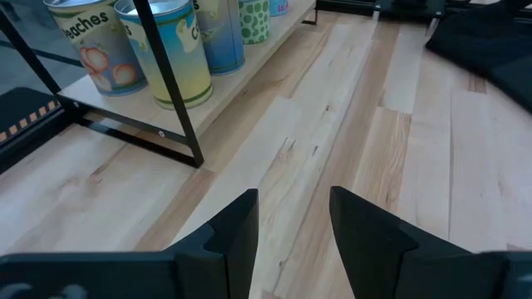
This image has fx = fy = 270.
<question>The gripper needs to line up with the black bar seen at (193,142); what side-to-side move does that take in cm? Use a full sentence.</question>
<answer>Seen from the wrist camera, the black bar seen at (193,142) is offset from the fingertips by 8.6cm to the left.</answer>
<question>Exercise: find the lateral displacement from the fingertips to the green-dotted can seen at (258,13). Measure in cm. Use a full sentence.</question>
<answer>The lateral move that lines the hand up with the green-dotted can seen at (258,13) is 2.5cm to the left.</answer>
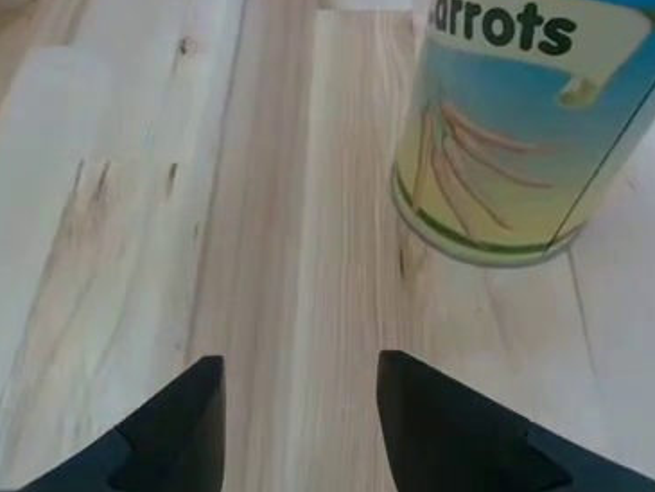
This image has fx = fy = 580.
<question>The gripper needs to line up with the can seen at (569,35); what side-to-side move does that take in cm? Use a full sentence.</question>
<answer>Seen from the wrist camera, the can seen at (569,35) is offset from the fingertips by 5.9cm to the right.</answer>
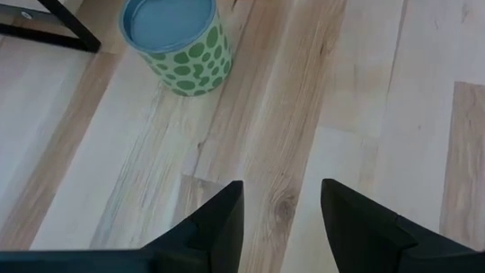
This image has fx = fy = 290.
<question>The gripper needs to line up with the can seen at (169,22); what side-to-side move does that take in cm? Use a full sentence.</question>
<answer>Seen from the wrist camera, the can seen at (169,22) is offset from the fingertips by 6.7cm to the left.</answer>
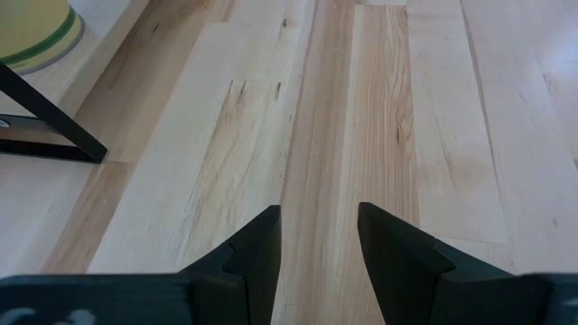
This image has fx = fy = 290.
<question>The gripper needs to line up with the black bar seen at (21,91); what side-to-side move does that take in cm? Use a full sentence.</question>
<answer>Seen from the wrist camera, the black bar seen at (21,91) is offset from the fingertips by 14.1cm to the left.</answer>
